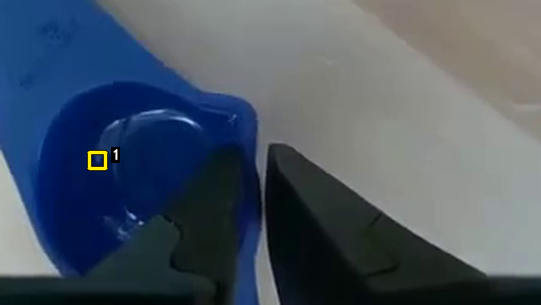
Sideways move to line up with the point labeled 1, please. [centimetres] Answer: left by 3.3
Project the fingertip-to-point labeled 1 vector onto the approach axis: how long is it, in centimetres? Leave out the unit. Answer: 0.9
